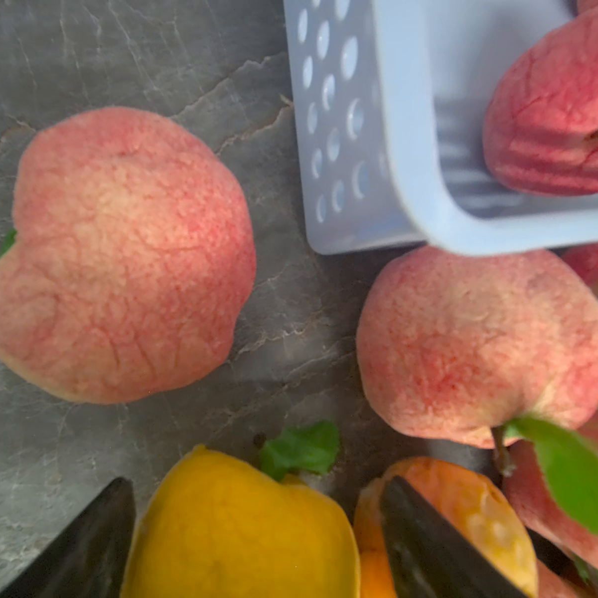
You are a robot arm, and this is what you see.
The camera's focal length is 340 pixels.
To move the red peach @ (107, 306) to the centre of the picture, should it be slid left or right? -> right
Facing the lens head-on, would the red peach be off to your left or right? -> right
